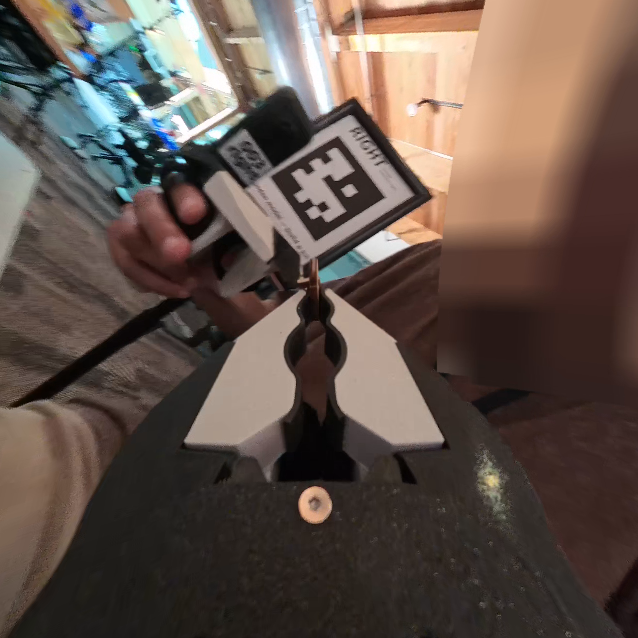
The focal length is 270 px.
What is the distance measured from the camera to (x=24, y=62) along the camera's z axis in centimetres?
175.6

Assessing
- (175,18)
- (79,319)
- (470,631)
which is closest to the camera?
(470,631)

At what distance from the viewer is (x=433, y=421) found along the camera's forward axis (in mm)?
69

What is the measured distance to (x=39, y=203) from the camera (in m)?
1.543

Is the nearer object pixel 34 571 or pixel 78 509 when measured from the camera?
pixel 34 571

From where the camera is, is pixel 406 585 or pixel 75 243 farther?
pixel 75 243

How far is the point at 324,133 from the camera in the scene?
0.496 meters

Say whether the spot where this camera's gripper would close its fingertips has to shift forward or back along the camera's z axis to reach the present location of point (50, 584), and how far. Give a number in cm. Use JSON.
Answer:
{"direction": "back", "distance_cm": 10.9}

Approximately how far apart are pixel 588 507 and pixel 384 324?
228mm

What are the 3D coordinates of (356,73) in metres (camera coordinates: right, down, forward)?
(0.487, -3.173, 3.457)

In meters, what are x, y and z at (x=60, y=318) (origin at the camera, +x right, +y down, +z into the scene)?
(-1.101, -0.004, 1.143)

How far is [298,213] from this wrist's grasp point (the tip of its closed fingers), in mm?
365

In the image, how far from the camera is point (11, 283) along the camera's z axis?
40.59 inches

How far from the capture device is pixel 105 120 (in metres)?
3.987

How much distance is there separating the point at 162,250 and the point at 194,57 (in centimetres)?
719.5

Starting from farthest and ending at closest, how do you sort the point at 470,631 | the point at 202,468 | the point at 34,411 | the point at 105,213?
the point at 105,213
the point at 34,411
the point at 202,468
the point at 470,631

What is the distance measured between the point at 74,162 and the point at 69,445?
11.384ft

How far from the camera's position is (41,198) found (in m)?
1.595

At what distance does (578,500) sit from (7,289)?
5.228ft

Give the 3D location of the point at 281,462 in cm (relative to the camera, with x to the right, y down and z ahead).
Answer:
(-3.6, 13.7, 25.6)

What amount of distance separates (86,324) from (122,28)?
1.911 metres

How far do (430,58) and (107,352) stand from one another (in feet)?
12.668

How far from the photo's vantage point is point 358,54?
10.733 ft

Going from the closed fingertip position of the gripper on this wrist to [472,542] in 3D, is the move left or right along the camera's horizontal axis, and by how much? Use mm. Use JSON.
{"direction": "right", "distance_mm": 26}

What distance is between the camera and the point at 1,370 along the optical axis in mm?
806

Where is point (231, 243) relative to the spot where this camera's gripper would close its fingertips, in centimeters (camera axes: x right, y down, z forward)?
(-6.7, -4.3, 5.2)

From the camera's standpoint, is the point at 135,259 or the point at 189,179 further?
the point at 135,259
